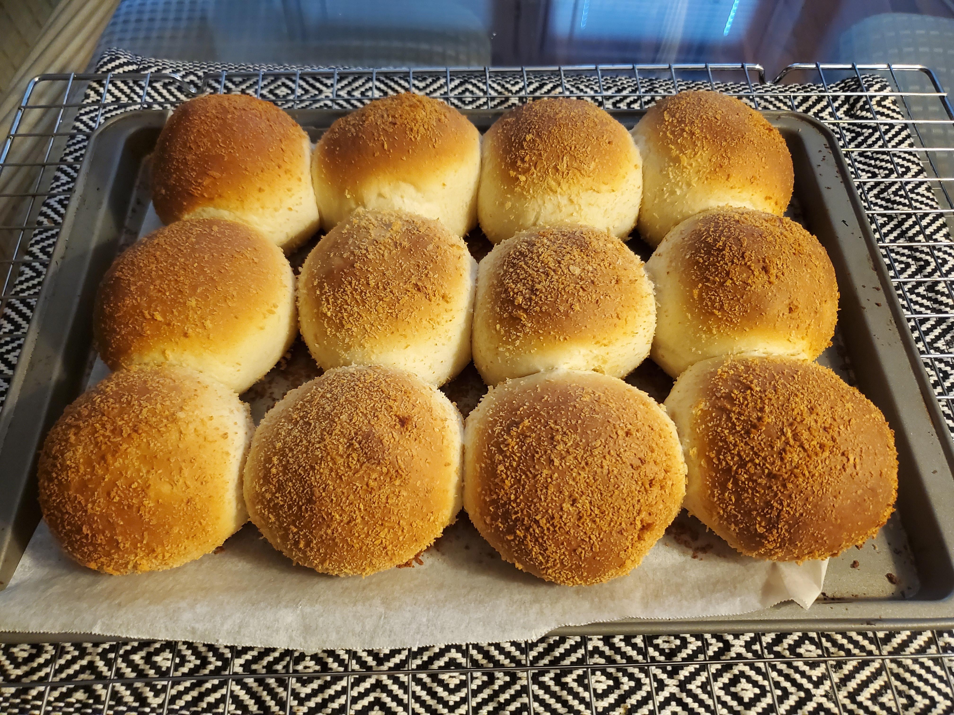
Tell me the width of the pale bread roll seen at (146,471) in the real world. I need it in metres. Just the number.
0.08
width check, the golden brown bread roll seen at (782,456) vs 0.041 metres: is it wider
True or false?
true
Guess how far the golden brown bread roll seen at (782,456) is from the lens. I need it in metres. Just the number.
0.28
